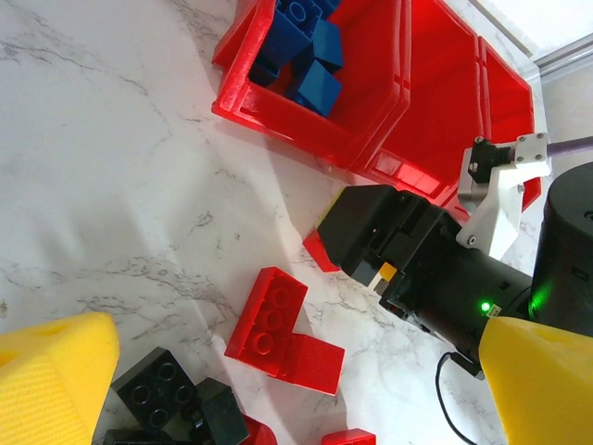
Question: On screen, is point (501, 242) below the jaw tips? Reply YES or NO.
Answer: NO

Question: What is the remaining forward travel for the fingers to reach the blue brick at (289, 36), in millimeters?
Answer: 201 mm

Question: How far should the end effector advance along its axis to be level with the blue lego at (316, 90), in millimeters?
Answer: 227 mm

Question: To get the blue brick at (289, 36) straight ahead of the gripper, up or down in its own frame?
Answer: up

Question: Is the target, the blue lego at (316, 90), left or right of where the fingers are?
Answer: right

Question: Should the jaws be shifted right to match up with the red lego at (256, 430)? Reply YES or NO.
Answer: NO

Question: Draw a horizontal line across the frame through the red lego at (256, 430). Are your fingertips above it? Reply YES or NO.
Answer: YES

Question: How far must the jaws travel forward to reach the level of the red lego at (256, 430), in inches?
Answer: 2.1 in

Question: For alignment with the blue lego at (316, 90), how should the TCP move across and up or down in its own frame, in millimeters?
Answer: right: 11 mm, up: 22 mm

